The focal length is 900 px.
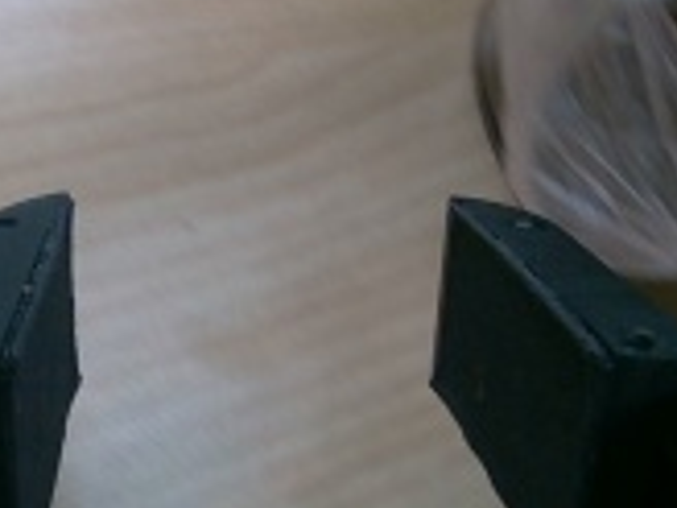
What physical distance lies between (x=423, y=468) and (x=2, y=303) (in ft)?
0.26

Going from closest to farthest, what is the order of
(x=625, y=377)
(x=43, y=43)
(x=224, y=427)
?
(x=625, y=377) → (x=224, y=427) → (x=43, y=43)

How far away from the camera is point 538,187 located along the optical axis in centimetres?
15.7

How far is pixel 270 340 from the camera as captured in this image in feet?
0.46

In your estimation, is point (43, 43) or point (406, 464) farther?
point (43, 43)

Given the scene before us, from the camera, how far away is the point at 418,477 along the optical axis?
137 mm

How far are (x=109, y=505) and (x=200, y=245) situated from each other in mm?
45

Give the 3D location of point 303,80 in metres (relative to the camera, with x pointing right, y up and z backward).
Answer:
(-0.007, 0.033, -0.173)

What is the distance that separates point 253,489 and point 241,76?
0.08 metres

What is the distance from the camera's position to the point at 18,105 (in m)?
0.15

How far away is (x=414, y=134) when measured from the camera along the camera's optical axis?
0.17m

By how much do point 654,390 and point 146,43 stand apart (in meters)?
0.12

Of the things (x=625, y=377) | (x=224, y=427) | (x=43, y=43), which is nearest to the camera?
(x=625, y=377)

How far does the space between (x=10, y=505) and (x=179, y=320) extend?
6.9 cm

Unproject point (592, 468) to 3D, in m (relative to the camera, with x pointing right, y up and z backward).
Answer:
(0.020, -0.017, -0.077)

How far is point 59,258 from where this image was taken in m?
0.09

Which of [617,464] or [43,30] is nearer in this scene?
[617,464]

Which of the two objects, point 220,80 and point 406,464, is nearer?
point 406,464

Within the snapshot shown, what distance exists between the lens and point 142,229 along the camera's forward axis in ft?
0.47

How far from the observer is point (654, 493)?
0.08m

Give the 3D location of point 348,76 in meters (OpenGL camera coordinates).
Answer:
(0.001, 0.035, -0.178)

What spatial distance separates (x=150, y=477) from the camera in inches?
4.87
